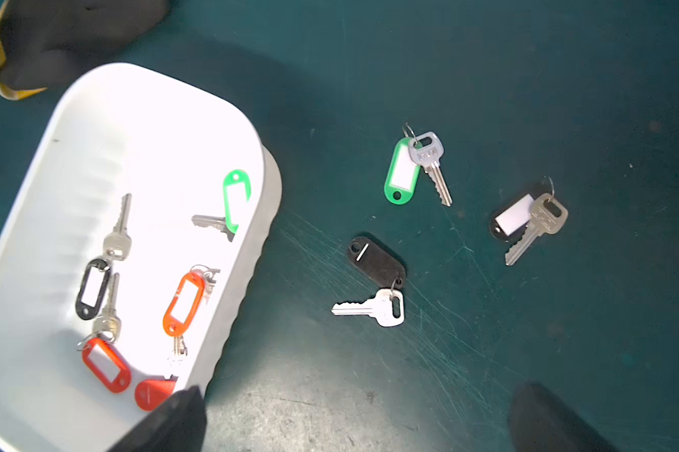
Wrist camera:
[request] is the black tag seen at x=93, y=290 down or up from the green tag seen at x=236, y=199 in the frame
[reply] down
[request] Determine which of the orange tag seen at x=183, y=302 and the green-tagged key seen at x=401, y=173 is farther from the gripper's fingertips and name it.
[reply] the orange tag
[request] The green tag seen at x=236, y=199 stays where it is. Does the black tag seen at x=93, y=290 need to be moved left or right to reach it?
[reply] right
